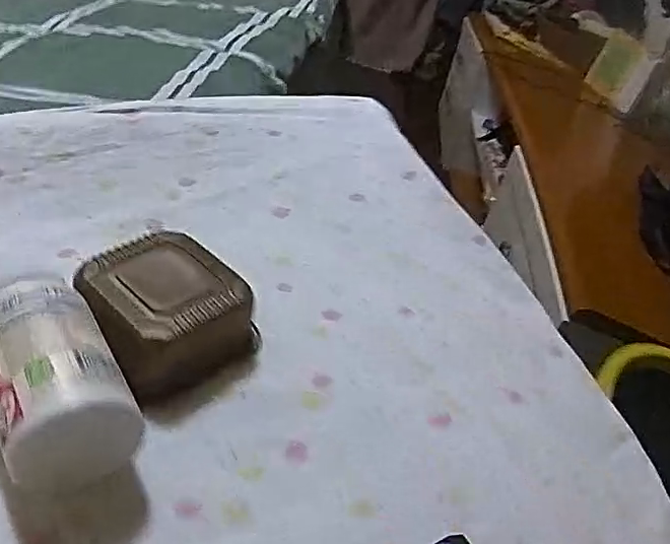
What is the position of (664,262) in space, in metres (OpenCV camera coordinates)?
(0.527, -0.036, 0.890)

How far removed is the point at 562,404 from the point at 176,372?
19.4cm

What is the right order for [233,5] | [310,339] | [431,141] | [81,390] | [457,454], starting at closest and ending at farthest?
[81,390] < [457,454] < [310,339] < [233,5] < [431,141]

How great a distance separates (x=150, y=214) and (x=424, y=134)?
2.203 m

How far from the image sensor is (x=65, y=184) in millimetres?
309

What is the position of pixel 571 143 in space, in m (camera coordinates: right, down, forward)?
(0.490, -0.269, 1.196)

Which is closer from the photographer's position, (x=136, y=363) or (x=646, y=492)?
(x=136, y=363)

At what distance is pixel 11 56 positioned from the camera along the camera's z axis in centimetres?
86.3

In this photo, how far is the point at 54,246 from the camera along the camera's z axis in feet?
0.920

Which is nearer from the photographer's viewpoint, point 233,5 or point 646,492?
point 646,492

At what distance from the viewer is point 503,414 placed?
280 millimetres

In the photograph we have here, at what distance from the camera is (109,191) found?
0.317 m

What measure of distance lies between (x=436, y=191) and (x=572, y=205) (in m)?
0.637

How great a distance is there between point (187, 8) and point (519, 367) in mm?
1077

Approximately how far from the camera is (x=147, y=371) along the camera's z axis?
21.9cm

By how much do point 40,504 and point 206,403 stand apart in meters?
0.077

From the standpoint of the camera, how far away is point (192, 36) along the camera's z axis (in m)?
1.004

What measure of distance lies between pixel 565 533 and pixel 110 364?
198 millimetres

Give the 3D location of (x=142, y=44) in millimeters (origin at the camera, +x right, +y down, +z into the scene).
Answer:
(-290, -382, 944)

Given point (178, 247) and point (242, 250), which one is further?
point (242, 250)

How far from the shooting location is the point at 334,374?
268 millimetres

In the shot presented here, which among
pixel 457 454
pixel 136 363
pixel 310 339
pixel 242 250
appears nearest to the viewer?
pixel 136 363

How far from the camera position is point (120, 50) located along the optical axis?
912 millimetres
